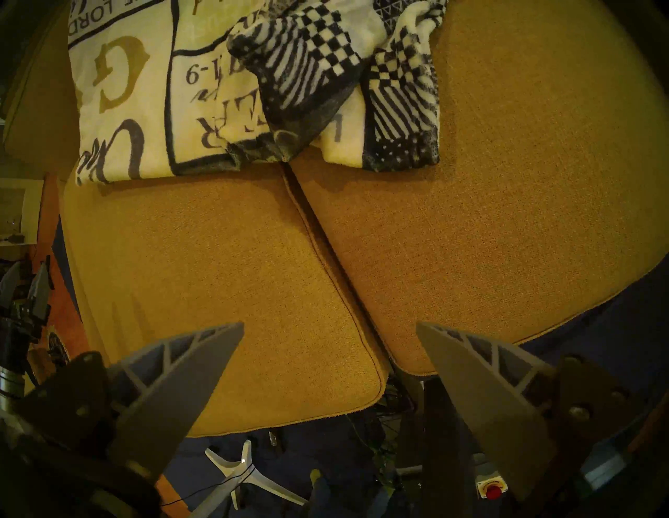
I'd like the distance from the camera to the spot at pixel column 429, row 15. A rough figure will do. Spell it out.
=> One hundred ninety-seven millimetres
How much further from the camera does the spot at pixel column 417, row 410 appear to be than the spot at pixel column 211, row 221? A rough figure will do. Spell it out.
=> Four hundred fifty-two millimetres
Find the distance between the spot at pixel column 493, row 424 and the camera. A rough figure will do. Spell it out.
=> Sixty-two millimetres
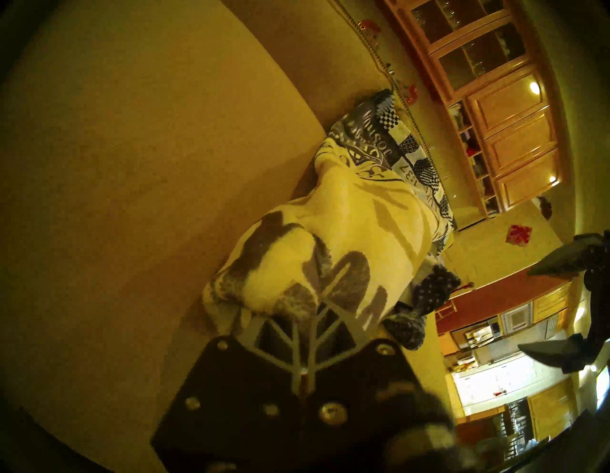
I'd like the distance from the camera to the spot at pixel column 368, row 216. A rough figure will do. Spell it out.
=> One hundred sixty-eight millimetres
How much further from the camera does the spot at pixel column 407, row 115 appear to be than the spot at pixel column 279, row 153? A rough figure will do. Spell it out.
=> Four hundred eight millimetres
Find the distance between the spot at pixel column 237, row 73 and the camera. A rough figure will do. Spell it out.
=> Two hundred seventy millimetres
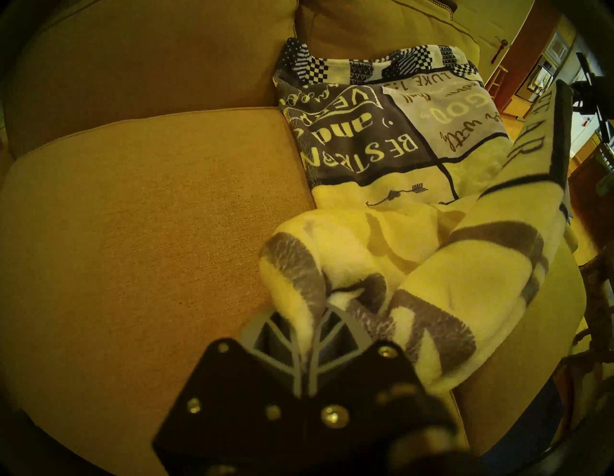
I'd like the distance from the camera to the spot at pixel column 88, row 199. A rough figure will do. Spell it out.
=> Two hundred thirty-three millimetres
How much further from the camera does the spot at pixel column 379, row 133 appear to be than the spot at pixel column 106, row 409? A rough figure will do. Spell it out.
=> Two hundred three millimetres
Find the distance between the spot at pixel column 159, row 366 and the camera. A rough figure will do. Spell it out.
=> One hundred seventy-nine millimetres
